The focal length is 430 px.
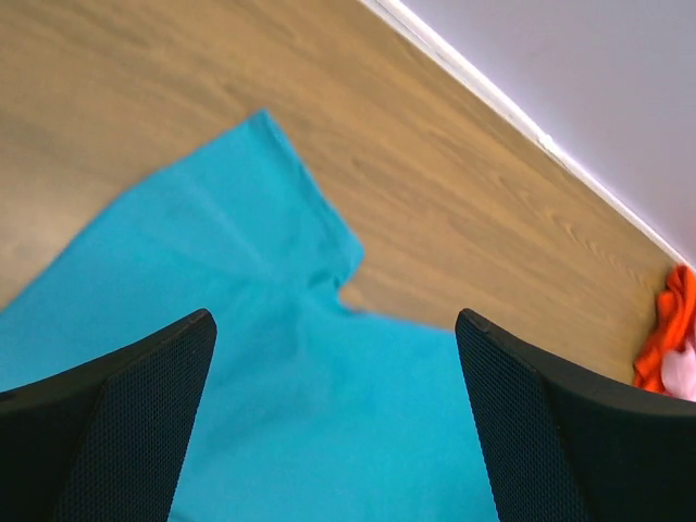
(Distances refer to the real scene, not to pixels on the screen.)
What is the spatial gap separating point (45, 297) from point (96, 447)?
232 mm

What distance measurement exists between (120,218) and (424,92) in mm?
294

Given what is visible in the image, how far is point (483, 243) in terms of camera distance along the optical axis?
437 mm

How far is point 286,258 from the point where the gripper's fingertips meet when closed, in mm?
195

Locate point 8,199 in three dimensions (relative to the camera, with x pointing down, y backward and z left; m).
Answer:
(-0.041, -0.259, 0.211)

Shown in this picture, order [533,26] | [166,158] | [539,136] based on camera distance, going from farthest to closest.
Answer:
[539,136] > [533,26] > [166,158]

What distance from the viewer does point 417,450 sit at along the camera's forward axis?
0.385m

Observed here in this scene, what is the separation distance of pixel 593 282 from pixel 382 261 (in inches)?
11.92

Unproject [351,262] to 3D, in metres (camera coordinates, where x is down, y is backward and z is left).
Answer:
(-0.003, -0.364, -0.001)

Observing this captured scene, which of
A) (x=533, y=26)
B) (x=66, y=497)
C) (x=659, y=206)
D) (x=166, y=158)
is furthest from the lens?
(x=659, y=206)

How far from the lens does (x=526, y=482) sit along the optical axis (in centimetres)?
9.2

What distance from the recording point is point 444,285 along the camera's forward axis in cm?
41.1

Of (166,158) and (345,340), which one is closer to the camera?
(166,158)

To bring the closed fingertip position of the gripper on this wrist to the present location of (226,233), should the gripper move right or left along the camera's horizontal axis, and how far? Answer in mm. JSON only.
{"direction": "left", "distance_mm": 86}

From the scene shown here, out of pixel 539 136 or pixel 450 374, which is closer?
pixel 450 374

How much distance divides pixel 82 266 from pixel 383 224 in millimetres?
234

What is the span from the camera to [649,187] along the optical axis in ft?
1.709

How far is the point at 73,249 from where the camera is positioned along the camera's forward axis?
0.273 meters

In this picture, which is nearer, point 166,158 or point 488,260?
point 166,158

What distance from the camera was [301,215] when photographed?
345 millimetres

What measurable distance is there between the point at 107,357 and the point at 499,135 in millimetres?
448

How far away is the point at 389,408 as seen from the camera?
374 mm

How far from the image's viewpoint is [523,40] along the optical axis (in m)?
0.398

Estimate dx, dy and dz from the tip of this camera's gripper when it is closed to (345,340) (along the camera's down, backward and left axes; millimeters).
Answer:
(44, -209, -2)

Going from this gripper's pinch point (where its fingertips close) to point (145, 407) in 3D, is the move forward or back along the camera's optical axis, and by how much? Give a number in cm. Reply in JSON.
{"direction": "back", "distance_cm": 4.9}

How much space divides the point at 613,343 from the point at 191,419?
1.822 feet

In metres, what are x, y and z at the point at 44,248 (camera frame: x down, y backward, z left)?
(-0.011, -0.266, 0.194)
